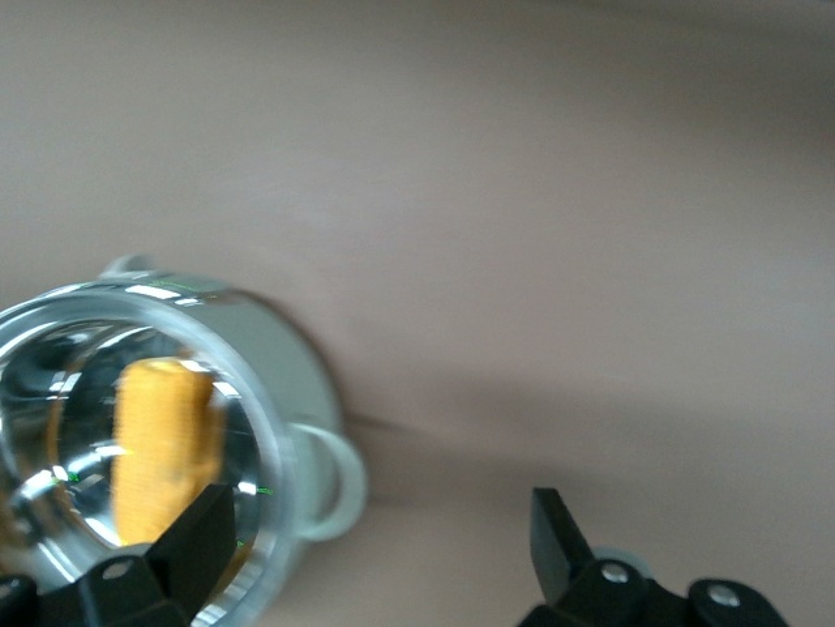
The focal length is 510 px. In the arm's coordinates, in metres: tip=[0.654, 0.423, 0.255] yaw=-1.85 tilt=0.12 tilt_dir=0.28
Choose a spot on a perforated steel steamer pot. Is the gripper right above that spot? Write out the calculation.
Perforated steel steamer pot: at (294, 470)
Spot straight below the gripper: (425, 384)
Offset right in the image ≈ -0.070 m
Offset up in the image ≈ -0.031 m
Image right, in the arm's axes = (cos(yaw), sin(yaw)) = (cos(-1.85), sin(-1.85)) = (-0.276, -0.961)
Image up, in the arm's axes = (-sin(yaw), cos(yaw)) = (0.961, -0.276)
Move = offset right × image right + offset up × image up = -0.070 × (-0.276, -0.961) + (-0.031) × (0.961, -0.276) = (-0.010, 0.076) m
Target = tip + move = (0.654, 0.423) + (-0.010, 0.076) = (0.644, 0.499) m
Distance to move = √((-0.010)² + 0.076²) = 0.077 m
Lined up (within 0.02 m)? 0.077 ≥ 0.02, so no
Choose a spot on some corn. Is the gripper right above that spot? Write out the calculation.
Corn: at (170, 431)
Spot straight below the gripper: (425, 384)
Offset right in the image ≈ -0.179 m
Offset up in the image ≈ -0.022 m
Image right, in the arm's axes = (cos(yaw), sin(yaw)) = (cos(-1.85), sin(-1.85)) = (-0.276, -0.961)
Image up, in the arm's axes = (-sin(yaw), cos(yaw)) = (0.961, -0.276)
Move = offset right × image right + offset up × image up = -0.179 × (-0.276, -0.961) + (-0.022) × (0.961, -0.276) = (0.028, 0.178) m
Target = tip + move = (0.654, 0.423) + (0.028, 0.178) = (0.682, 0.601) m
Distance to move = √(0.028² + 0.178²) = 0.180 m
Lined up (within 0.02 m)? 0.180 ≥ 0.02, so no
